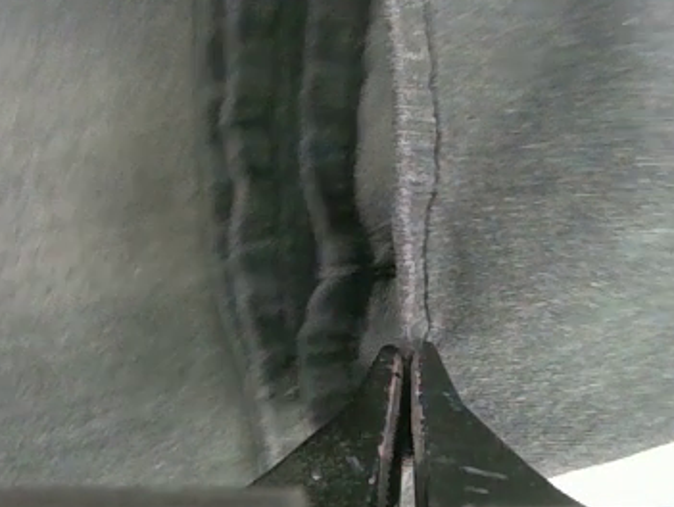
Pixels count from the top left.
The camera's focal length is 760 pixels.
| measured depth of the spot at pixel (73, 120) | 7.9 in |
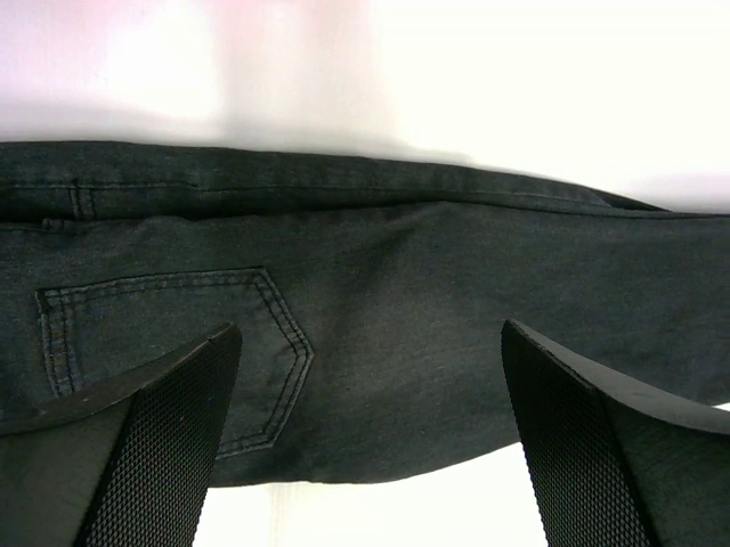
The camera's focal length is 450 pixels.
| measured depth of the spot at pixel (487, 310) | 11.9 in |
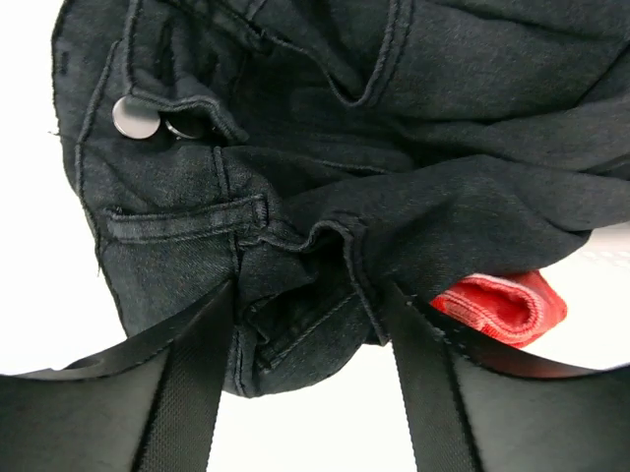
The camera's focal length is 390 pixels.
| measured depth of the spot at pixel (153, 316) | 5.8 in |
